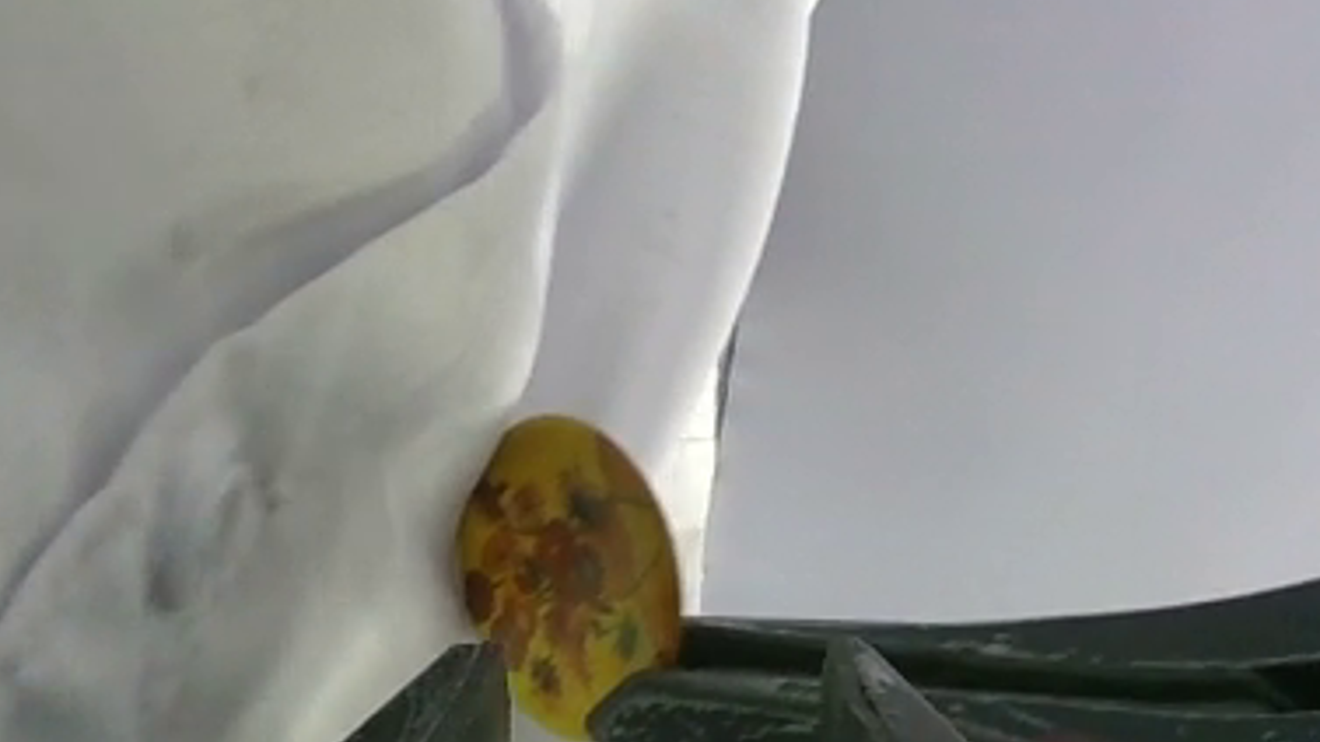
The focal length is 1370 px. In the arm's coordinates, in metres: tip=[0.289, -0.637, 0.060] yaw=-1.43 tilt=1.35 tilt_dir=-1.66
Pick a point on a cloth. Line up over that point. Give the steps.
Cloth: at (106, 103)
Where the gripper would land: (656, 668)
Offset right in the picture: about -0.005 m
Offset up in the picture: about 0.086 m
Picture right, in the arm's axes = (cos(yaw), sin(yaw)) = (cos(-1.43), sin(-1.43)) = (0.140, -0.990)
Picture up, in the arm's axes = (-sin(yaw), cos(yaw)) = (0.990, 0.140)
Move = offset right * picture right + offset up * picture up = -0.005 * (0.140, -0.990) + 0.086 * (0.990, 0.140) = (0.084, 0.017) m
New position = tip + move = (0.289, -0.637) + (0.084, 0.017) = (0.373, -0.620) m
Length of the move = sqrt(0.084^2 + 0.017^2) = 0.086 m
Lined up before moving (within 0.02 m)? 0.086 >= 0.02, so no
